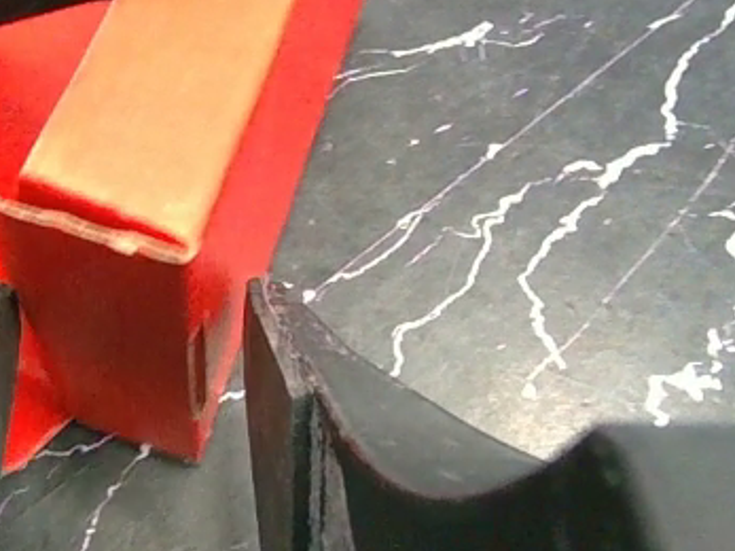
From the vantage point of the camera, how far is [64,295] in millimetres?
123

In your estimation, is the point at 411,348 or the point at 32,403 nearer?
the point at 32,403

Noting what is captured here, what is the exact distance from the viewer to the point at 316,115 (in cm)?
20.0

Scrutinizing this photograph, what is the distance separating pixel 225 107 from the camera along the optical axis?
114 mm

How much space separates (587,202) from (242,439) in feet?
0.315

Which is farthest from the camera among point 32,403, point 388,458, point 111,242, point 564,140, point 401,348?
point 564,140

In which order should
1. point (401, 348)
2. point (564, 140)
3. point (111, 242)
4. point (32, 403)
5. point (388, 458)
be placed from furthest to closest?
point (564, 140) → point (401, 348) → point (32, 403) → point (111, 242) → point (388, 458)

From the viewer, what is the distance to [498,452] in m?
0.084

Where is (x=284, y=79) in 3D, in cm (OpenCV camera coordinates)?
(-1.2, -2.9, 13.7)

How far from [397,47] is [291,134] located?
3.19 inches

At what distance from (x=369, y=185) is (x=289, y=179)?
3.6cm

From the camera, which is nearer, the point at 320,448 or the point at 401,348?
the point at 320,448

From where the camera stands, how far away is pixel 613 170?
0.226 metres

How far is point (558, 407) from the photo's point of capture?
0.196 meters

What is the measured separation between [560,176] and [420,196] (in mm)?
33

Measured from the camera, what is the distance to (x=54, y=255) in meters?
0.113

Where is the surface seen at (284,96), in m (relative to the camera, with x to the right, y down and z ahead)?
(-0.013, -0.028, 0.142)

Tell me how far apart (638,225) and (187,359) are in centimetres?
12.3

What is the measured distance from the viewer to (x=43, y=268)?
11.7 centimetres

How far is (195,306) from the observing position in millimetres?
120

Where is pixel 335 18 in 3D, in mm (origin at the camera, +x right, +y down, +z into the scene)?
(-6, -51, 181)

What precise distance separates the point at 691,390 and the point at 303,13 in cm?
11.5

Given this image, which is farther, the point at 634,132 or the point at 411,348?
the point at 634,132
